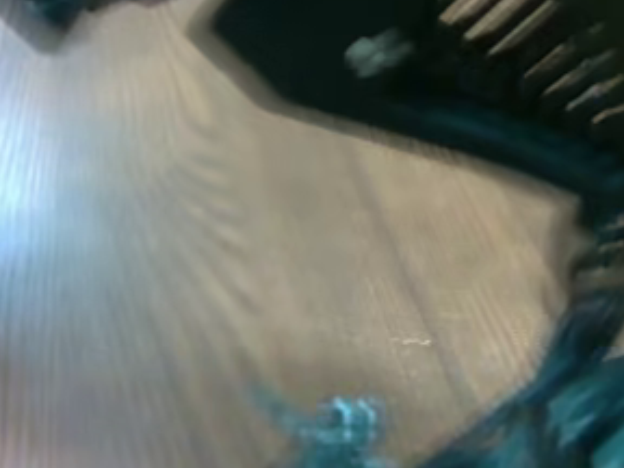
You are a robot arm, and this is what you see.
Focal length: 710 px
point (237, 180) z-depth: 52 cm
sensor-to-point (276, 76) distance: 11 cm
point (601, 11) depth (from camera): 9 cm
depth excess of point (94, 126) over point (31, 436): 18 cm
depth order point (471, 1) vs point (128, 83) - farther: point (128, 83)
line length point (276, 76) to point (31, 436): 36 cm
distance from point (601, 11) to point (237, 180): 44 cm
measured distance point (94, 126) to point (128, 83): 6 cm
